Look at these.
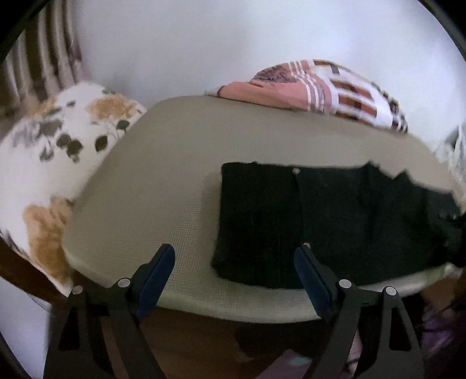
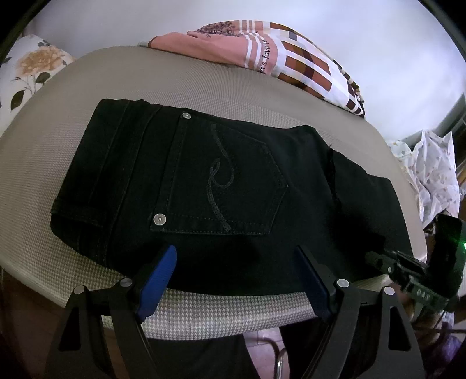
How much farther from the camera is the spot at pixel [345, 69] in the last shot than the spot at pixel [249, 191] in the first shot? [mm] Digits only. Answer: 246
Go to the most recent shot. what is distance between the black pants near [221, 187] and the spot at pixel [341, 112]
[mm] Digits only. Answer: 534
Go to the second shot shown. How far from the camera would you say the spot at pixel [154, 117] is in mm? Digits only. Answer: 152
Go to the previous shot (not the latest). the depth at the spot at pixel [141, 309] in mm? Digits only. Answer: 58
